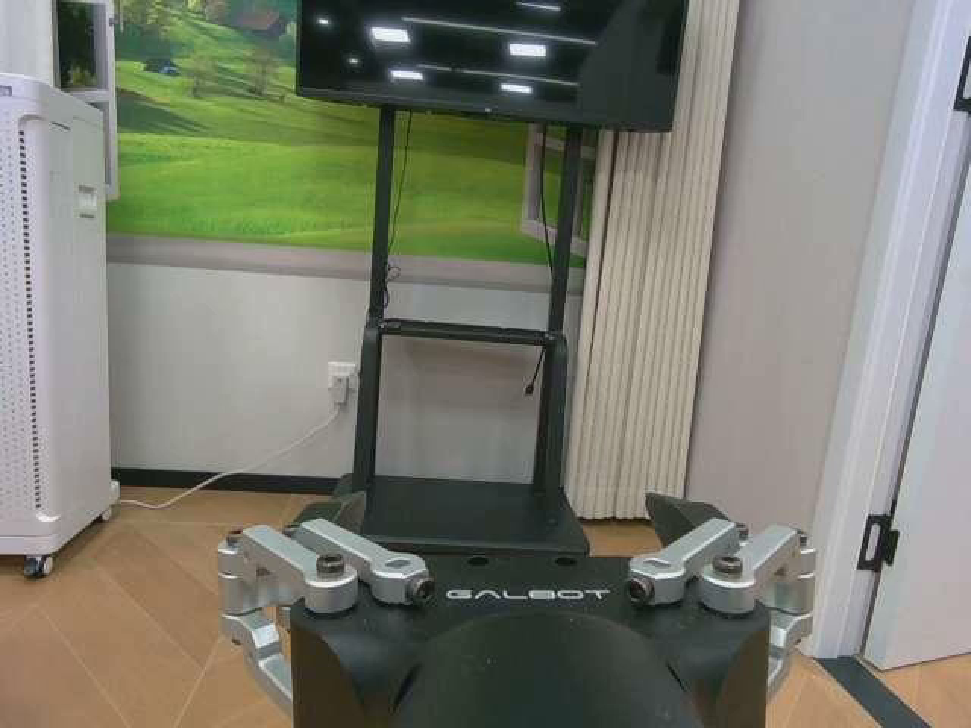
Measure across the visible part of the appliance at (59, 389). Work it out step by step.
Actual size ≈ 100.7 cm
Opposite edges: (59, 91), (59, 551)
Size in pixels = 551 - 91 = 460 px
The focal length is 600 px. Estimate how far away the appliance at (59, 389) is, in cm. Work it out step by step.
Distance from the camera = focal length × actual size / size in pixels = 600 × 100.7 / 460 = 131.3 cm
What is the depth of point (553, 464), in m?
1.624
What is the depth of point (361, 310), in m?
1.812
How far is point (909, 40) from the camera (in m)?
1.109
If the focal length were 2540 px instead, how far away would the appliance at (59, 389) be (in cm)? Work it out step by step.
Distance from the camera = focal length × actual size / size in pixels = 2540 × 100.7 / 460 = 556.0 cm
